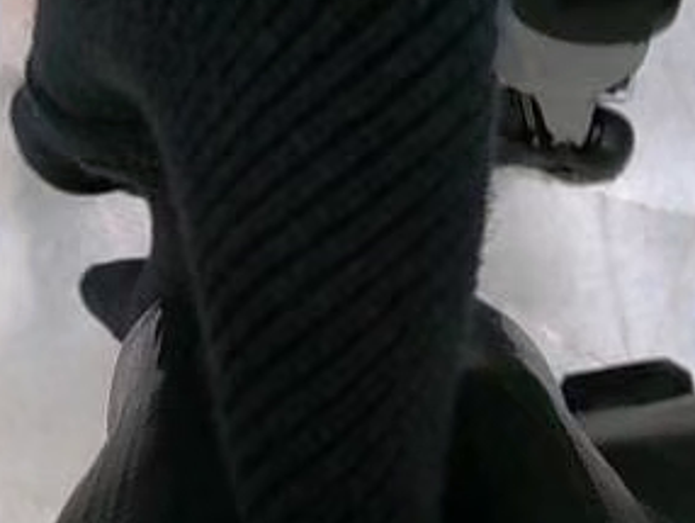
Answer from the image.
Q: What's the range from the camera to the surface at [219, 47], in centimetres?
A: 6.0
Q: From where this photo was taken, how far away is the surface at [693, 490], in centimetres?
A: 31.5
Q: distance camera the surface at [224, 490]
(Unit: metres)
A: 0.063
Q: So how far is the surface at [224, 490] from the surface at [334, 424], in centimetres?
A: 0.9
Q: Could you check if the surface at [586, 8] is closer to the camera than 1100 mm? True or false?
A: True.
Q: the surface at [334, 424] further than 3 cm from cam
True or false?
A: True.
